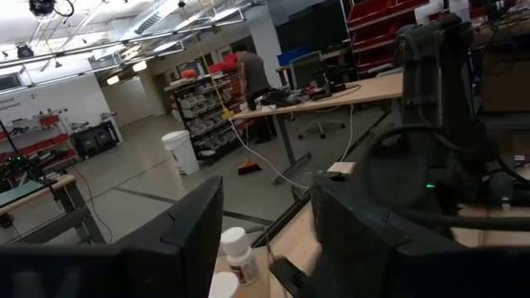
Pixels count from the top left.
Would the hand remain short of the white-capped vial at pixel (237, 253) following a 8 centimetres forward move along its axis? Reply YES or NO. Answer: YES
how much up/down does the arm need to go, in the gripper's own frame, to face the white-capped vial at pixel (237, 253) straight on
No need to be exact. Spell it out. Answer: twenty centimetres down
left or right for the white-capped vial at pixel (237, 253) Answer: left
